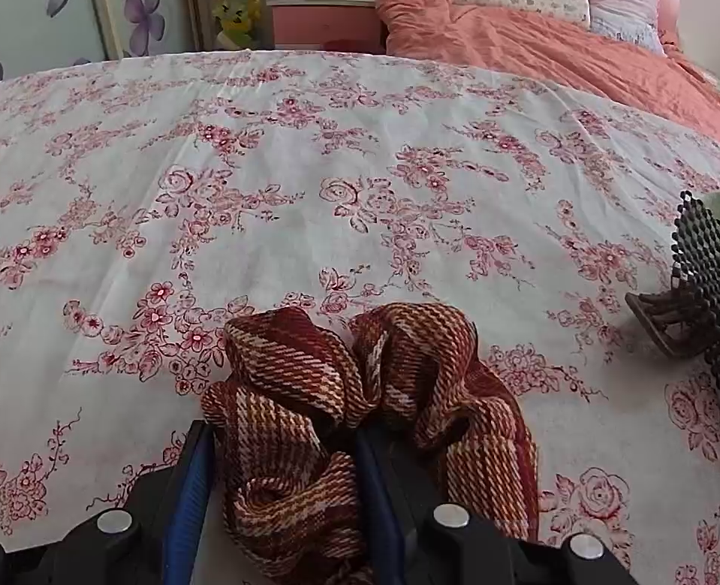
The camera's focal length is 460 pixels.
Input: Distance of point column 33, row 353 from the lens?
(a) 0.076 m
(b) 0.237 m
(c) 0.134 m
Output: (c)
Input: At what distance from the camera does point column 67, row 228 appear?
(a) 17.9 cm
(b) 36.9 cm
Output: (a)
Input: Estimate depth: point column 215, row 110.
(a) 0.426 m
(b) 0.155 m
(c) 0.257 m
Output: (c)
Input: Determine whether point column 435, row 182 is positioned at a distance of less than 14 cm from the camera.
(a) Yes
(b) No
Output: (b)
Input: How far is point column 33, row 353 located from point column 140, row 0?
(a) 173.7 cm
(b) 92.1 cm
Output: (a)
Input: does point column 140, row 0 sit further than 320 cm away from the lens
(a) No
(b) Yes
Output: (a)
